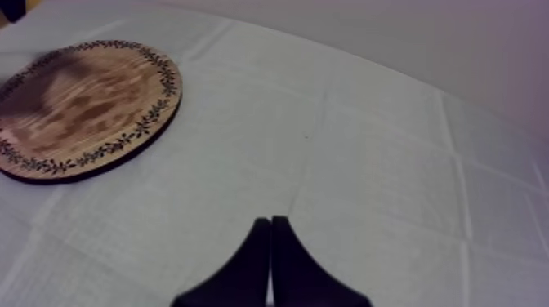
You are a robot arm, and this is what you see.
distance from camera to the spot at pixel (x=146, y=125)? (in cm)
34.3
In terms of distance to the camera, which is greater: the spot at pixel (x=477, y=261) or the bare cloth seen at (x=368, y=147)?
bare cloth seen at (x=368, y=147)
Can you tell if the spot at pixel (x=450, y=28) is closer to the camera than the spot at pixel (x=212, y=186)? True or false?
false
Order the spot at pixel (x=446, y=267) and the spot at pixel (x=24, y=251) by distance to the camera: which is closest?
spot at pixel (x=24, y=251)
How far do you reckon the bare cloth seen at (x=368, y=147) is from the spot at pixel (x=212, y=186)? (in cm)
21.3
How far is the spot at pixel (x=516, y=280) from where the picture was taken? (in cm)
30.6
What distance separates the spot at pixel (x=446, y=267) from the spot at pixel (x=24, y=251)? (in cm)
43.3
